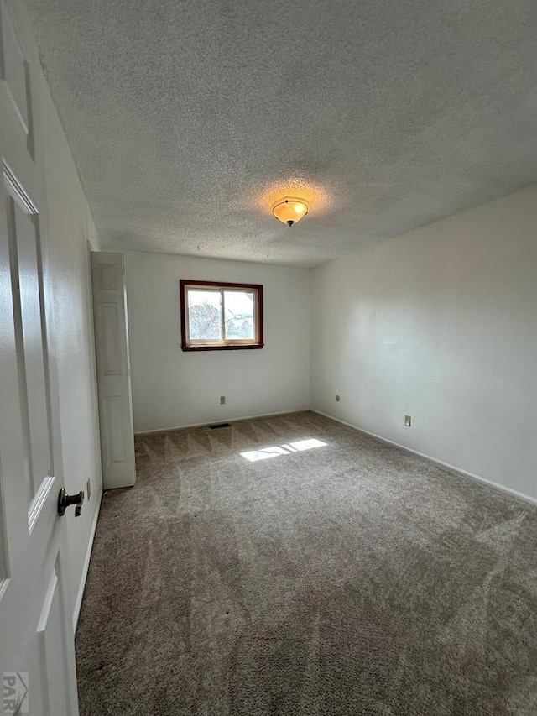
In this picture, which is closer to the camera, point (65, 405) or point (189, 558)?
point (65, 405)

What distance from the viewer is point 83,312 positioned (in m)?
2.04

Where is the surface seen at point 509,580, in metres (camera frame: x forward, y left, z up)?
(1.61, -1.32, -1.22)

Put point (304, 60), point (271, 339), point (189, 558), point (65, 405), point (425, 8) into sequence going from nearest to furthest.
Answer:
point (425, 8)
point (304, 60)
point (65, 405)
point (189, 558)
point (271, 339)

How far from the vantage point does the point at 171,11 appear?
1.01 m

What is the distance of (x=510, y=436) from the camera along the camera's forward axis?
2.44 meters

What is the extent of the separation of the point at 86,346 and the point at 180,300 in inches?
82.4

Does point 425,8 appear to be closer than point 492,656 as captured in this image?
Yes

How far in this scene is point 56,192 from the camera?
145 cm

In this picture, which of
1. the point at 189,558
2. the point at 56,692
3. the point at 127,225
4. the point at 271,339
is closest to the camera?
the point at 56,692

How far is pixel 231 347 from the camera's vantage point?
14.4 feet

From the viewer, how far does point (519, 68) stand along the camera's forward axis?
1.23 metres

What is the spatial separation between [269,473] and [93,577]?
155 cm

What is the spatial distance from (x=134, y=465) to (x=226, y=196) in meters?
2.50

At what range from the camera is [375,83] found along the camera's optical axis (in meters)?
1.31

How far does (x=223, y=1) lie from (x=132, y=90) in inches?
22.9

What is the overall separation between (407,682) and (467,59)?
2.49 m

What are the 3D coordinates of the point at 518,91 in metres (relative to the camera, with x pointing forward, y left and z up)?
(1.34, -1.14, 1.22)

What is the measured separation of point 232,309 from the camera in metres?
4.46

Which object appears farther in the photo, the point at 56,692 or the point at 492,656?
the point at 492,656

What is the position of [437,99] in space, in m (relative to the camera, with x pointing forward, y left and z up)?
(1.39, -0.80, 1.22)

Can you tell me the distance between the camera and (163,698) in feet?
3.59

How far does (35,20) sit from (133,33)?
0.33 m
